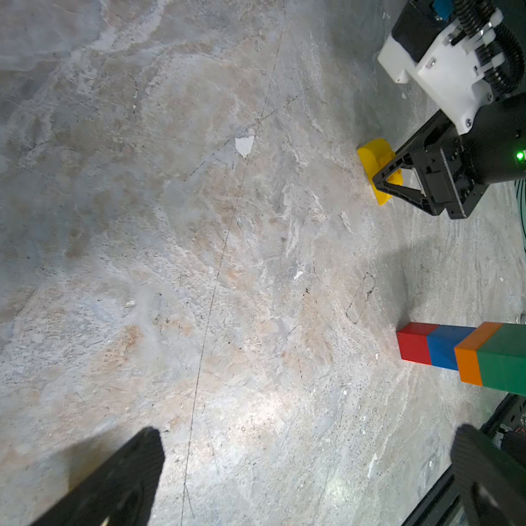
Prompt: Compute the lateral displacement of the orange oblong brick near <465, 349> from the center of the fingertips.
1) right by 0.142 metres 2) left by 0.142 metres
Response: 1)

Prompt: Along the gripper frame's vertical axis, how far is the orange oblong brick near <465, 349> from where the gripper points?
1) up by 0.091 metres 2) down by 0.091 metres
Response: 2)

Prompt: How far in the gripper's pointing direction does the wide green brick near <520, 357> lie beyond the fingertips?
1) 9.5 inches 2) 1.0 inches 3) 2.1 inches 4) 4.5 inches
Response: 4)

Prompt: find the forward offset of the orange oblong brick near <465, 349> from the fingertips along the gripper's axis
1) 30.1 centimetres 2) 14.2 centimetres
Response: 2)

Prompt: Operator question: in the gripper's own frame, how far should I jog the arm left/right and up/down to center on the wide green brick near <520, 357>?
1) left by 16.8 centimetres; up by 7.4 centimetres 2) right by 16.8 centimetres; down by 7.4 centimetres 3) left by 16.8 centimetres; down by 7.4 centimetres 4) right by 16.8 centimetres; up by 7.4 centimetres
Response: 2)

